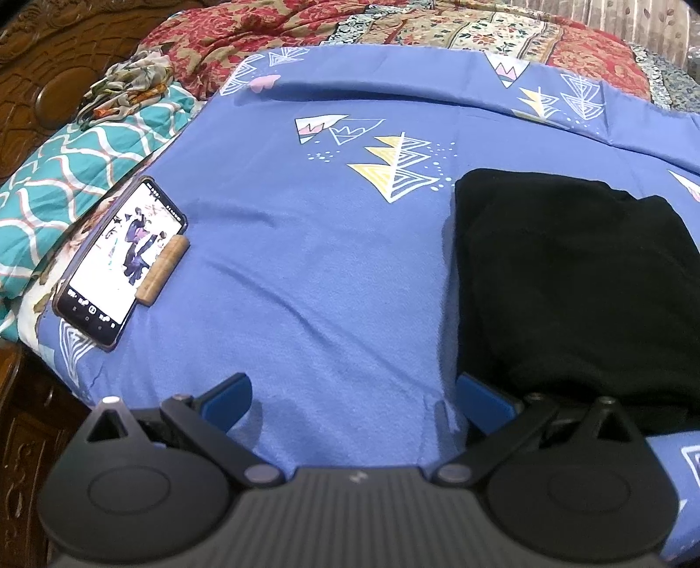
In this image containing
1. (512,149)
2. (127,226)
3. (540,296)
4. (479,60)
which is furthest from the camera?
(479,60)

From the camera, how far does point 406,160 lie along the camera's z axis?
1.068 ft

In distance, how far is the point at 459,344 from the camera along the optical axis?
0.184 metres

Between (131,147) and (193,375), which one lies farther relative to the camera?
(131,147)

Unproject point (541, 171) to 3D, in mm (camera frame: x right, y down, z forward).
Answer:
(212, -150, 315)

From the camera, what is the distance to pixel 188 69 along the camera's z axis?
0.531 m

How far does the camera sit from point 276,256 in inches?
10.25

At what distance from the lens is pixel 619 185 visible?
0.295m

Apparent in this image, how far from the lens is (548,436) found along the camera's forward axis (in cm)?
8.1

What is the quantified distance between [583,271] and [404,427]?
0.131 metres

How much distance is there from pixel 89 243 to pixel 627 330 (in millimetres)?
392

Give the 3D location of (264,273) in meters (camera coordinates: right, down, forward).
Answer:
(-0.075, -0.021, 0.251)

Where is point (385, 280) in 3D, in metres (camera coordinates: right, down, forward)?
(0.019, -0.014, 0.236)

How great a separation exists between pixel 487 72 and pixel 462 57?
0.056 m

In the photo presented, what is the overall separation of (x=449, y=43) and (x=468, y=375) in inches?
24.24

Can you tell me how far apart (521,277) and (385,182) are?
19.6 centimetres

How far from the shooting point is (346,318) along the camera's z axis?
219 millimetres

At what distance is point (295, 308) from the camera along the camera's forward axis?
225 mm

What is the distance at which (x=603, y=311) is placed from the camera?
130 mm

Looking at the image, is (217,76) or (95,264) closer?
(95,264)

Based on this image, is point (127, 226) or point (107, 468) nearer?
point (107, 468)

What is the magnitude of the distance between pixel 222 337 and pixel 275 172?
0.211 meters

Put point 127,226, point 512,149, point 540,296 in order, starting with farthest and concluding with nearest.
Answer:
point 512,149 → point 127,226 → point 540,296
